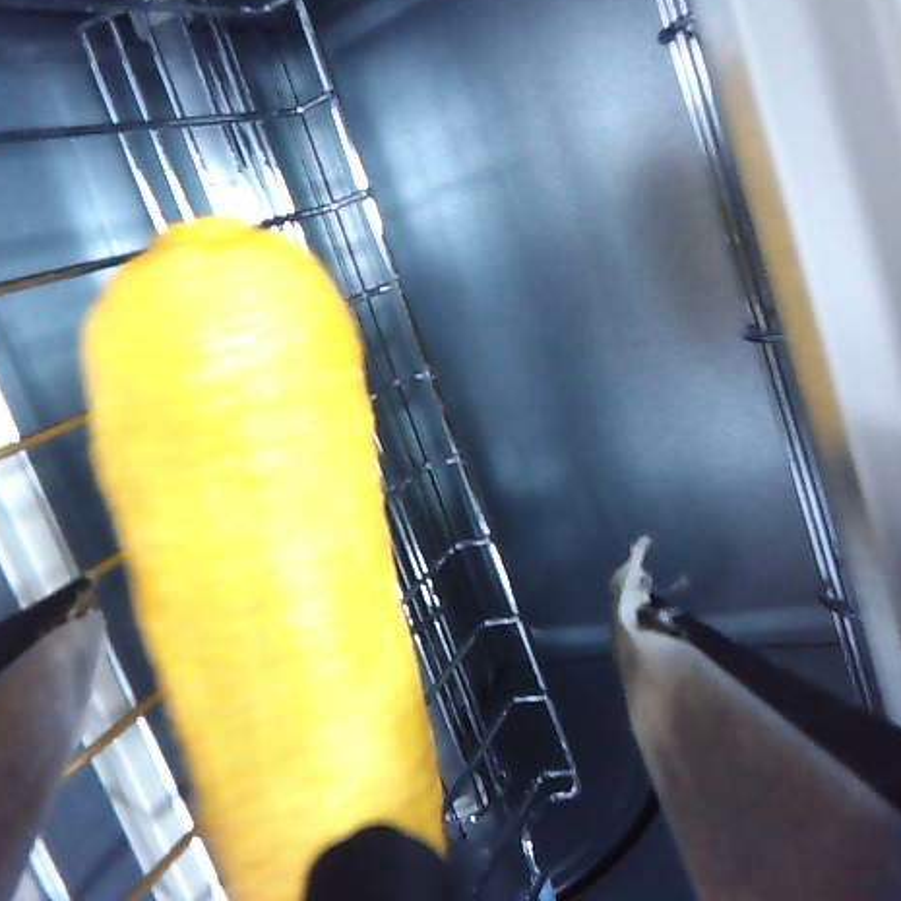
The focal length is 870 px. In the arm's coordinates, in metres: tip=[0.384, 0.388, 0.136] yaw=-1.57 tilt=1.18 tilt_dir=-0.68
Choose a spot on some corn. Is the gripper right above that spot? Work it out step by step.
Corn: pixel (252, 591)
Spot straight below the gripper: (363, 601)
Gap right in the image ≈ -0.024 m
Gap up in the image ≈ -0.003 m
Image right, in the arm's axes = (cos(yaw), sin(yaw)) = (cos(-1.57), sin(-1.57)) = (0.001, -1.000)
Image up, in the arm's axes = (-sin(yaw), cos(yaw)) = (1.000, 0.001)
Move = gap right × image right + gap up × image up = -0.024 × (0.001, -1.000) + (-0.003) × (1.000, 0.001) = (-0.003, 0.024) m
New position = tip + move = (0.384, 0.388) + (-0.003, 0.024) = (0.381, 0.412) m
Length of the move = √((-0.003)² + 0.024²) = 0.024 m
Lined up (within 0.02 m)? 0.024 ≥ 0.02, so no
